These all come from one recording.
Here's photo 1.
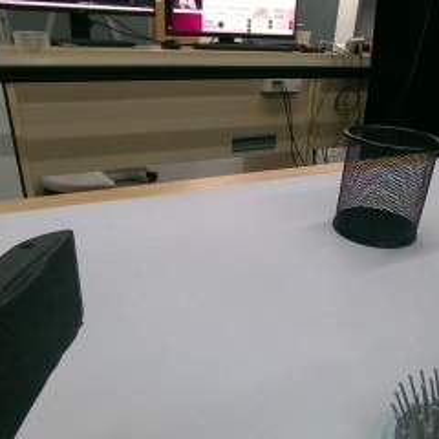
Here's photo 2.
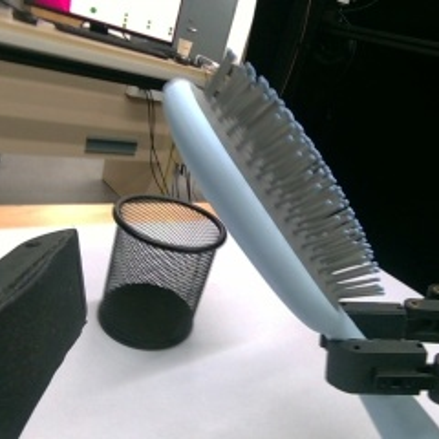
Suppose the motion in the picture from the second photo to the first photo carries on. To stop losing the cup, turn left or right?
right
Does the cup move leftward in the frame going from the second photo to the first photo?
no
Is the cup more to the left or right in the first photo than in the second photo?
right
